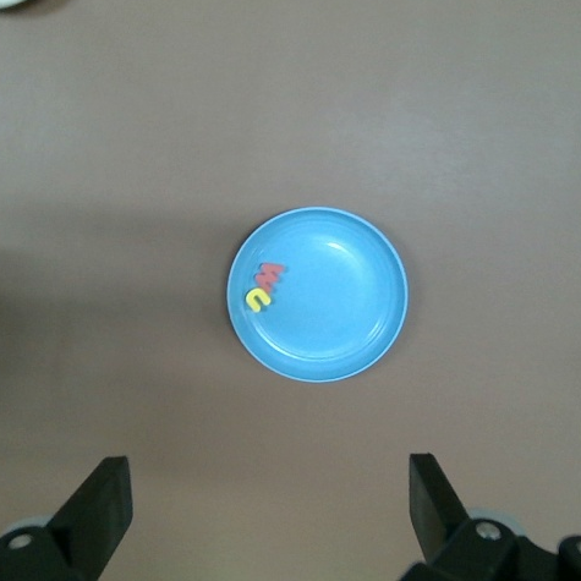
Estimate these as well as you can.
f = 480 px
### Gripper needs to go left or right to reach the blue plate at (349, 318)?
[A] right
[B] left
[A] right

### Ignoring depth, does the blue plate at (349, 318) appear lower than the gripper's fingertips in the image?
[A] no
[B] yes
[A] no

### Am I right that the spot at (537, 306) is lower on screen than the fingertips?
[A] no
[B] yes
[A] no

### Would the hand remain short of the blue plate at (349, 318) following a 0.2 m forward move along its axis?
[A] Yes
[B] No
[A] Yes

